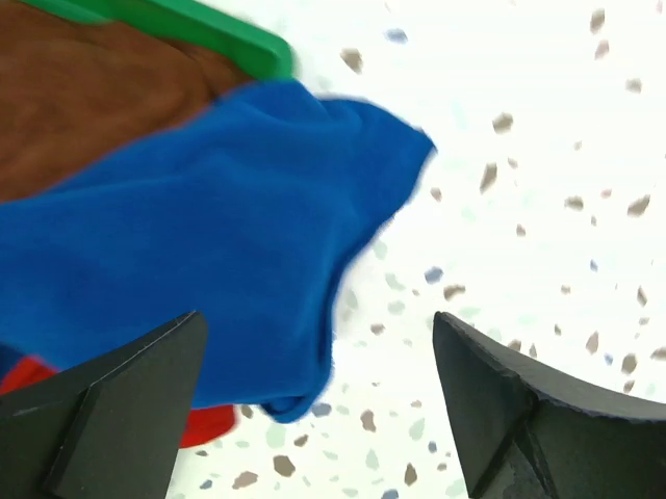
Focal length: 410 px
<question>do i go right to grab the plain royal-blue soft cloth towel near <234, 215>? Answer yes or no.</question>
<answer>No.</answer>
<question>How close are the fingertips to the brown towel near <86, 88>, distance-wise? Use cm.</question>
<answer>23</answer>
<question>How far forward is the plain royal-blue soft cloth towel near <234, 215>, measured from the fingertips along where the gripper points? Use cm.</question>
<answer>8</answer>
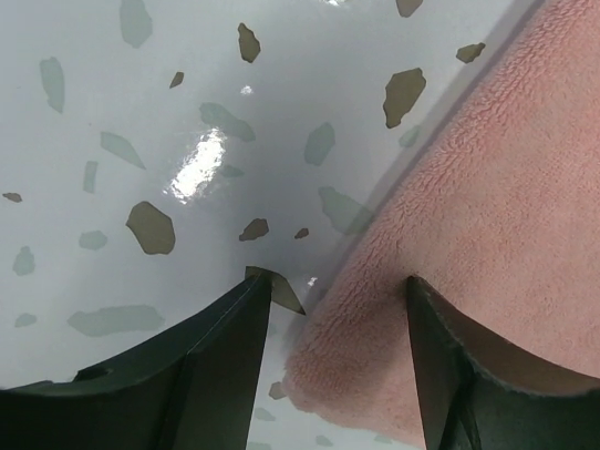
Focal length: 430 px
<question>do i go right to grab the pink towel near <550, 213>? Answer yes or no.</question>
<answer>Yes.</answer>
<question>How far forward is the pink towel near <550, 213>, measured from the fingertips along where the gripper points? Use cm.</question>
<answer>2</answer>
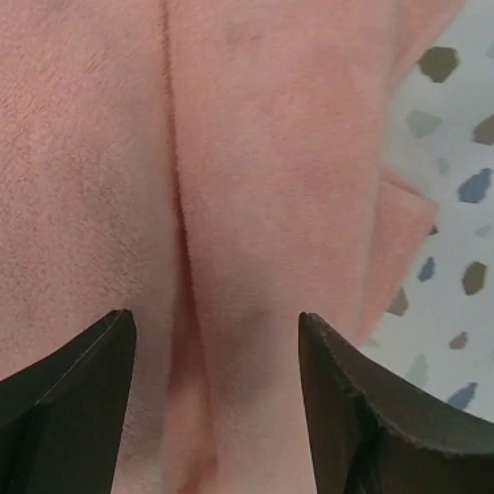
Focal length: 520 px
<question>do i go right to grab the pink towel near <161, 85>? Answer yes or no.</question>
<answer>No.</answer>
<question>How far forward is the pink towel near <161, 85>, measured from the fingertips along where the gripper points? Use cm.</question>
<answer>7</answer>
